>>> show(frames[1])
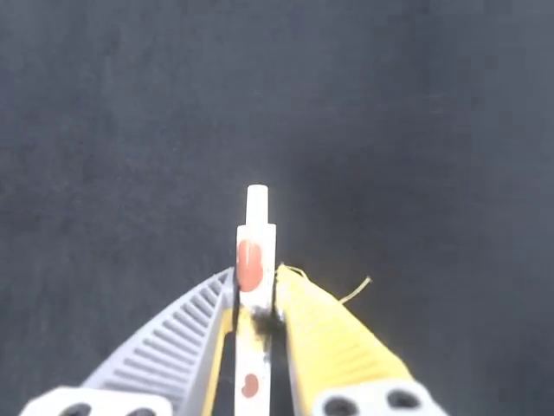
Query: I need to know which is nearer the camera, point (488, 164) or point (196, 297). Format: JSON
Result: {"answer": "point (196, 297)"}
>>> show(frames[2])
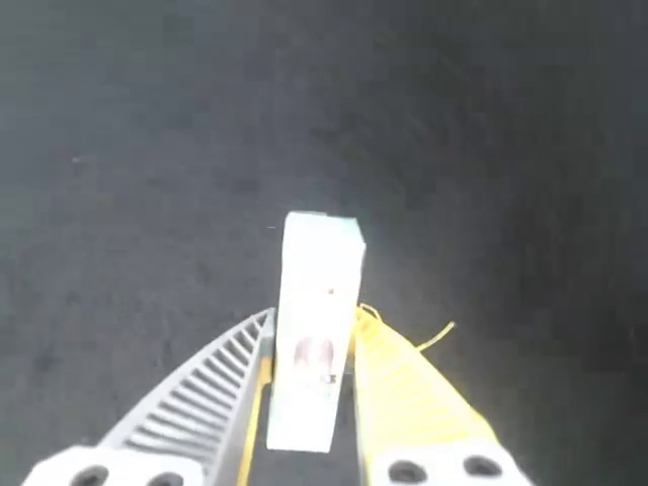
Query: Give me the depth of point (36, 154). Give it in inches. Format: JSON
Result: {"answer_in": 9.4}
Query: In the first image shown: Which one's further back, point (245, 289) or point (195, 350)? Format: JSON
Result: {"answer": "point (245, 289)"}
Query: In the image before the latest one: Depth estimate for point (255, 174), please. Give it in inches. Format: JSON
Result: {"answer_in": 8.4}
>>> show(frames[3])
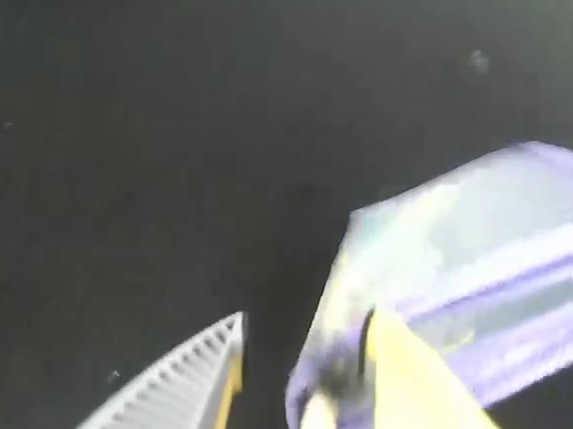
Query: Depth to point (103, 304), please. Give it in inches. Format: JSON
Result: {"answer_in": 9.8}
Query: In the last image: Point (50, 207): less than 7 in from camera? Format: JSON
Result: {"answer": false}
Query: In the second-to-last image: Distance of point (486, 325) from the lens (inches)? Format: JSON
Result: {"answer_in": 9.8}
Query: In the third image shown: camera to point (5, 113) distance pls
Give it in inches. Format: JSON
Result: {"answer_in": 10.4}
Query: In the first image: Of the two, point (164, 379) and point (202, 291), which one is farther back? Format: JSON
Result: {"answer": "point (202, 291)"}
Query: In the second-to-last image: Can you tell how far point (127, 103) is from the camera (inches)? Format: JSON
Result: {"answer_in": 9.2}
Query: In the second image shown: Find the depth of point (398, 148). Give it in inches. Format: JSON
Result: {"answer_in": 9.4}
